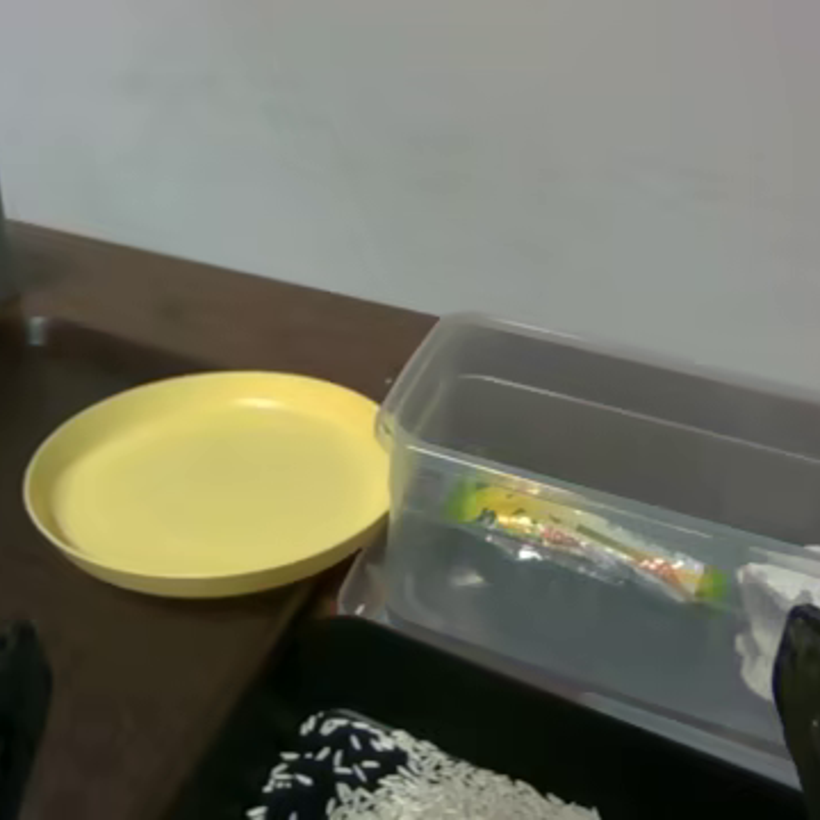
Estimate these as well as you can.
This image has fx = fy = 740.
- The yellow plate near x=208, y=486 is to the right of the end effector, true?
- No.
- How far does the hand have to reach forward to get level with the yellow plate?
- About 26 cm.
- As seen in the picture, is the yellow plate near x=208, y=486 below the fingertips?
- No.
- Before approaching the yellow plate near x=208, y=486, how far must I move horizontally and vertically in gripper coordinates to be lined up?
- 10 cm to the left; 13 cm down.
